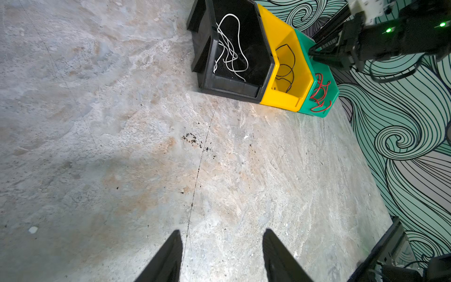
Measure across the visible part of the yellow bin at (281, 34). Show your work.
True size ≈ 18.7 cm
Opposite edges: (285, 23), (287, 109)
Size in the image = √((287 − 285)² + (109 − 23)²) = 86 px
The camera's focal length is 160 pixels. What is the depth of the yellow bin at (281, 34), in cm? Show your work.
Depth = focal length × true size / size in the image = 160 × 18.7 / 86 = 34.8 cm
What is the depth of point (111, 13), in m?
0.231
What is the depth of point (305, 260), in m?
0.272
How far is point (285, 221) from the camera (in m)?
0.276
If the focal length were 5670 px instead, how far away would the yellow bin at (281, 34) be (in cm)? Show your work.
Depth = focal length × true size / size in the image = 5670 × 18.7 / 86 = 1232.9 cm
